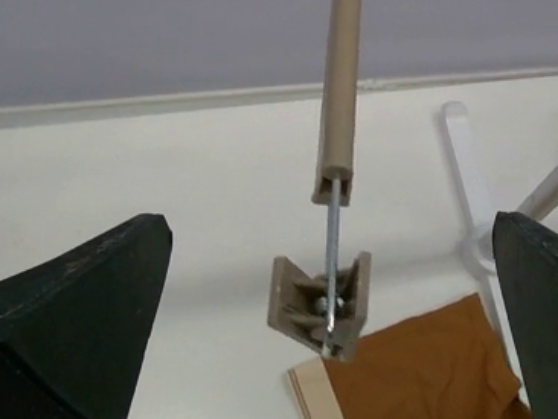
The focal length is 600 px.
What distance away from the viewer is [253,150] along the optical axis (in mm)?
665

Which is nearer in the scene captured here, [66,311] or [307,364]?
[66,311]

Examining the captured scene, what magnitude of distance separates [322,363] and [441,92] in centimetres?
36.3

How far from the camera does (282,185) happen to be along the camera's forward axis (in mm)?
649

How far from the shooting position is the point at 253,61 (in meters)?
0.664

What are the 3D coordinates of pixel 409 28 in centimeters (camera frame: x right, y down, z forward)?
(14.6, -20.3, 64.4)

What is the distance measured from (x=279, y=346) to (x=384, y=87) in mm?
336

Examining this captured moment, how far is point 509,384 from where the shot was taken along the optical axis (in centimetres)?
55.3

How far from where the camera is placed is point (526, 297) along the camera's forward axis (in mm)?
119

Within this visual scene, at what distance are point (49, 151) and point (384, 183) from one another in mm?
356

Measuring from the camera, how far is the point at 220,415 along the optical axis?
549 mm

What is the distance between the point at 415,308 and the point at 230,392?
0.194 metres

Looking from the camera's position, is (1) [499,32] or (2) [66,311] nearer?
(2) [66,311]

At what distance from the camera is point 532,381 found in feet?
0.384

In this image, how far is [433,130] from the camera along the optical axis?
0.694 metres

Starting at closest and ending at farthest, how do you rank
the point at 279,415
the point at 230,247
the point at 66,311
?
the point at 66,311
the point at 279,415
the point at 230,247

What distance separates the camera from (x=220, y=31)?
61.1cm

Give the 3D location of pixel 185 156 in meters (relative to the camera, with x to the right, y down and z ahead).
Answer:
(-0.099, -0.058, 0.656)

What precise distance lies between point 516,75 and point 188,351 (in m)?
0.523

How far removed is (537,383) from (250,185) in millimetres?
542

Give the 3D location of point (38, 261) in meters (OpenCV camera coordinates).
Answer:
(-0.224, 0.047, 0.598)

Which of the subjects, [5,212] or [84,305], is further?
[5,212]

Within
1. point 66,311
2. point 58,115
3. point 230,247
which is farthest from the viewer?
point 58,115
